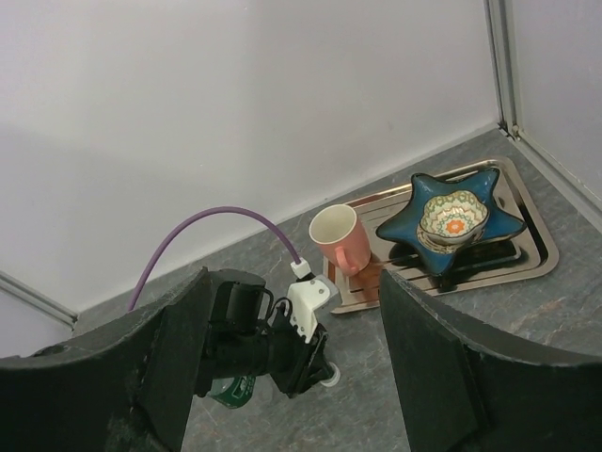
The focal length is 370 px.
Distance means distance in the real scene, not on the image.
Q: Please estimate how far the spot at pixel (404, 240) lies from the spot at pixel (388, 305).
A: 19.0 inches
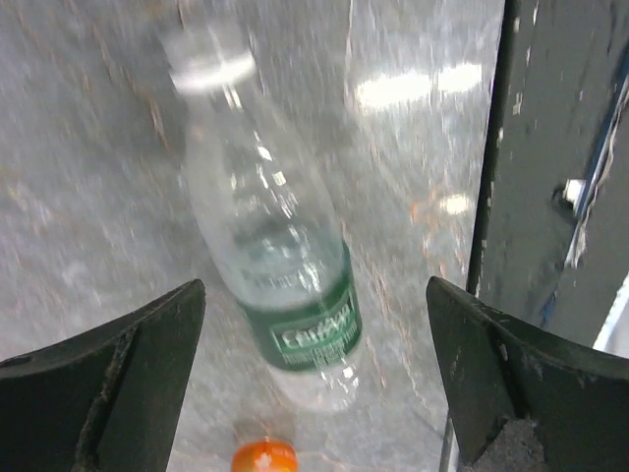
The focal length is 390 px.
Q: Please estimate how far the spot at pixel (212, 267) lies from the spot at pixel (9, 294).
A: 5.0 inches
